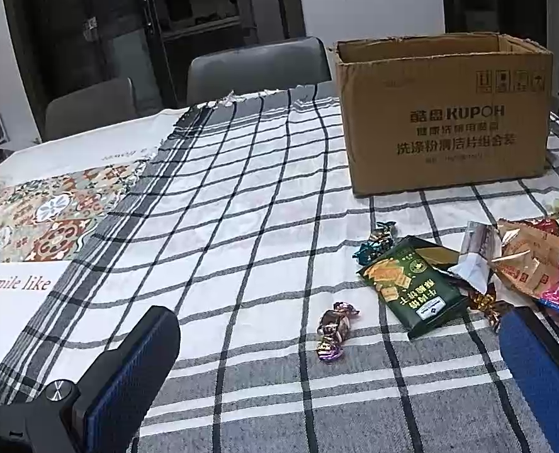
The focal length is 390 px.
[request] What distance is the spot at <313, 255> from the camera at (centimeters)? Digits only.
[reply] 36.3
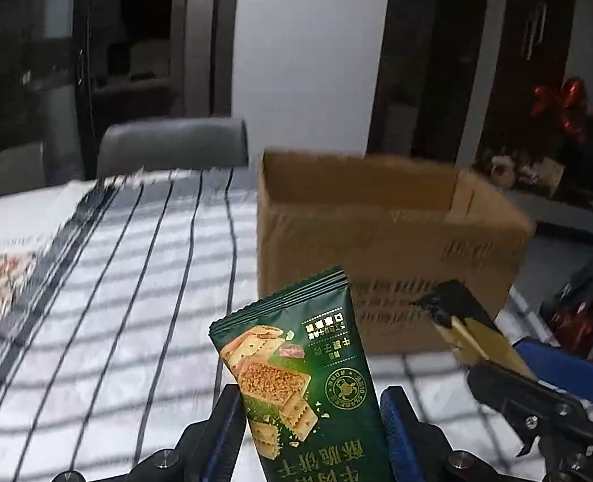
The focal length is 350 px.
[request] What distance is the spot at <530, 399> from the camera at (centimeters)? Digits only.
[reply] 9.5
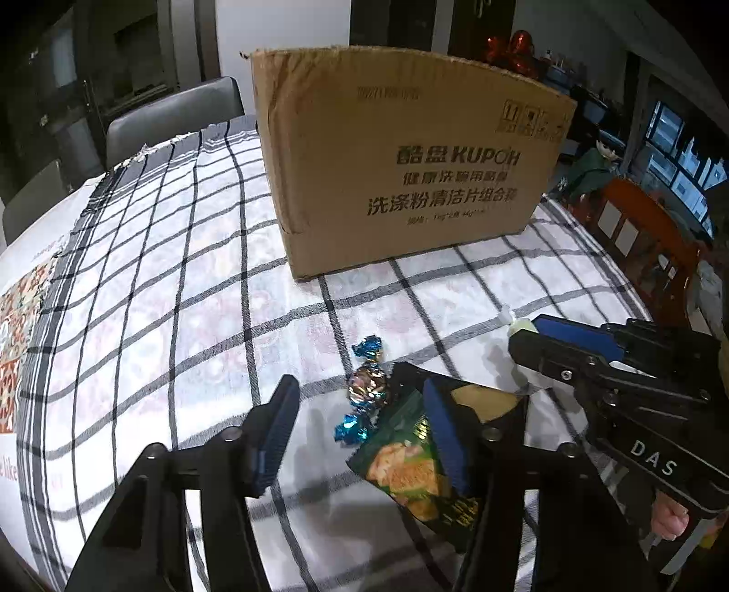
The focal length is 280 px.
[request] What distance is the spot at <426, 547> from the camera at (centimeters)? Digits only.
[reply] 10.4
